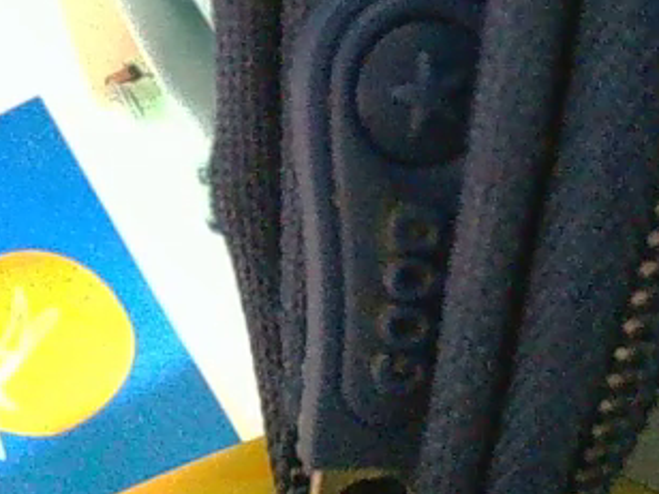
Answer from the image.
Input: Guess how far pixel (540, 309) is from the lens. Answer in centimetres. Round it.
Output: Pixel (540, 309) sits about 5 centimetres away.
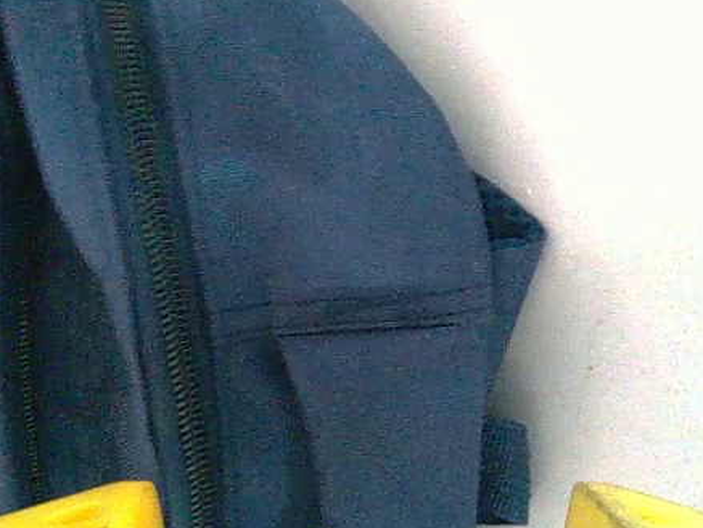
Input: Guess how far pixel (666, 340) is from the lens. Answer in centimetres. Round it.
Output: Pixel (666, 340) sits about 14 centimetres away.
